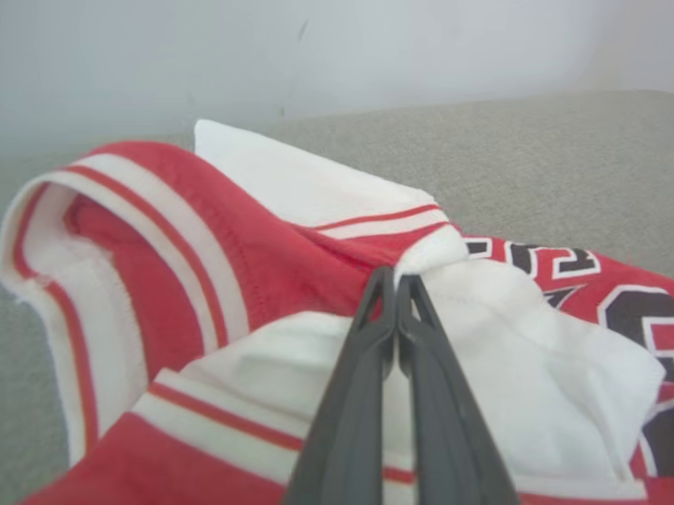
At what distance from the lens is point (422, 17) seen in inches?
15.70

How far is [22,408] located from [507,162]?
0.935 feet

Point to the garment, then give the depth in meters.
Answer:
(248,239), 0.148 meters

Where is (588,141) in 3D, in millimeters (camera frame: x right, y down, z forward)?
(225, -101, 279)

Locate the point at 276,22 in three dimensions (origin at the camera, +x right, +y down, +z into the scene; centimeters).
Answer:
(-6.0, -23.5, 36.0)

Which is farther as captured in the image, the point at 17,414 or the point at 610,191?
the point at 610,191

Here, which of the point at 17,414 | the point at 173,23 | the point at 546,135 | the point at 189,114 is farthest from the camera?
the point at 189,114

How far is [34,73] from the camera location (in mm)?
331

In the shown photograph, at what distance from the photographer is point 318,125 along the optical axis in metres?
0.25

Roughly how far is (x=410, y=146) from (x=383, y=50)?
243mm

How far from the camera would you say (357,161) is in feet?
0.73

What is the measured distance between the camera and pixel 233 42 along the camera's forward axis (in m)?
0.36

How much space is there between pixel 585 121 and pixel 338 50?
278mm

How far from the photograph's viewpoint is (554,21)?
451mm

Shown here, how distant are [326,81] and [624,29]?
0.51m

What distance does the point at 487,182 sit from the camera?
0.22 metres

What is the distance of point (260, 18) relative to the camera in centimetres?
35.4

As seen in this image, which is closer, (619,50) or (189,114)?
(189,114)
